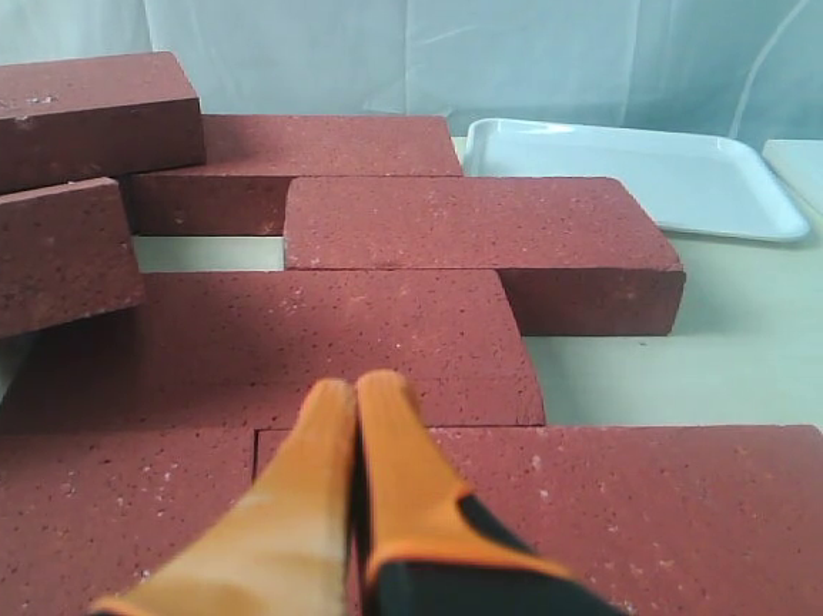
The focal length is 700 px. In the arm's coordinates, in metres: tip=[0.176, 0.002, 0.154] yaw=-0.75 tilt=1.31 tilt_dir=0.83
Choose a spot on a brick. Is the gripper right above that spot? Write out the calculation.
Brick: pixel (586, 267)
Going straight down, the gripper lands: below the picture
Error right in the picture ≈ 0.130 m
Error up in the picture ≈ 0.242 m
Picture right, in the arm's axes = (cos(yaw), sin(yaw)) = (cos(-0.75), sin(-0.75)) = (0.732, -0.682)
Picture up, in the arm's axes = (-sin(yaw), cos(yaw)) = (0.682, 0.732)
Move = error right · picture right + error up · picture up = 0.130 · (0.732, -0.682) + 0.242 · (0.682, 0.732) = (0.260, 0.088) m
Goal = tip + move = (0.176, 0.002) + (0.260, 0.088) = (0.436, 0.090) m
Distance to move = √(0.260² + 0.088²) = 0.274 m
Lined up (within 0.02 m)? 0.274 ≥ 0.02, so no
